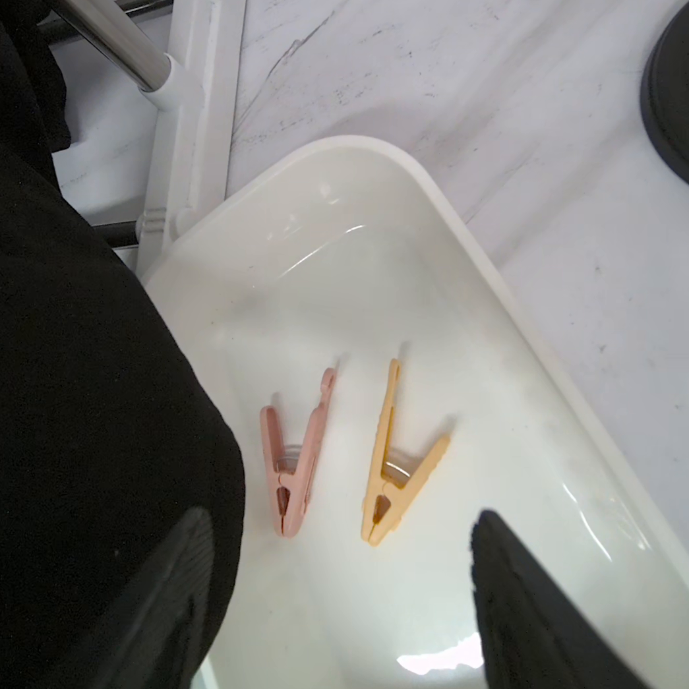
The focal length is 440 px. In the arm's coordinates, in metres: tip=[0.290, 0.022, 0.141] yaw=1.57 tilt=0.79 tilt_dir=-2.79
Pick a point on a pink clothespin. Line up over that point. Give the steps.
Pink clothespin: pixel (296, 488)
Spot straight below the gripper: (424, 476)
Gap right in the picture ≈ -0.063 m
Gap up in the picture ≈ -0.009 m
Picture right, in the arm's axes = (cos(yaw), sin(yaw)) = (cos(1.57), sin(1.57)) = (0.001, 1.000)
Picture up, in the arm's axes = (-sin(yaw), cos(yaw)) = (-1.000, 0.001)
Move = gap right × picture right + gap up × picture up = -0.063 × (0.001, 1.000) + (-0.009) × (-1.000, 0.001) = (0.009, -0.063) m
Target = tip + move = (0.290, 0.022) + (0.009, -0.063) = (0.299, -0.041) m
Distance to move = √(0.009² + (-0.063)²) = 0.064 m
Already lined up (within 0.02 m)? 0.064 ≥ 0.02, so no
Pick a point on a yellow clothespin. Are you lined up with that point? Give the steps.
Yellow clothespin: pixel (392, 462)
Spot straight below the gripper: (424, 476)
Gap right in the picture ≈ -0.016 m
Gap up in the picture ≈ 0.004 m
Picture right, in the arm's axes = (cos(yaw), sin(yaw)) = (cos(1.57), sin(1.57)) = (0.001, 1.000)
Picture up, in the arm's axes = (-sin(yaw), cos(yaw)) = (-1.000, 0.001)
Move = gap right × picture right + gap up × picture up = -0.016 × (0.001, 1.000) + 0.004 × (-1.000, 0.001) = (-0.004, -0.016) m
Target = tip + move = (0.290, 0.022) + (-0.004, -0.016) = (0.286, 0.006) m
Distance to move = √((-0.004)² + (-0.016)²) = 0.016 m
Lined up (within 0.02 m)? 0.016 < 0.02, so yes
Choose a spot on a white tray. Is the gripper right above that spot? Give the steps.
White tray: pixel (432, 291)
Spot straight below the gripper: (424, 476)
Gap right in the picture ≈ 0.007 m
Gap up in the picture ≈ 0.082 m
Picture right, in the arm's axes = (cos(yaw), sin(yaw)) = (cos(1.57), sin(1.57)) = (0.001, 1.000)
Picture up, in the arm's axes = (-sin(yaw), cos(yaw)) = (-1.000, 0.001)
Move = gap right × picture right + gap up × picture up = 0.007 × (0.001, 1.000) + 0.082 × (-1.000, 0.001) = (-0.082, 0.007) m
Target = tip + move = (0.290, 0.022) + (-0.082, 0.007) = (0.208, 0.029) m
Distance to move = √((-0.082)² + 0.007²) = 0.082 m
Lined up (within 0.02 m)? 0.082 ≥ 0.02, so no
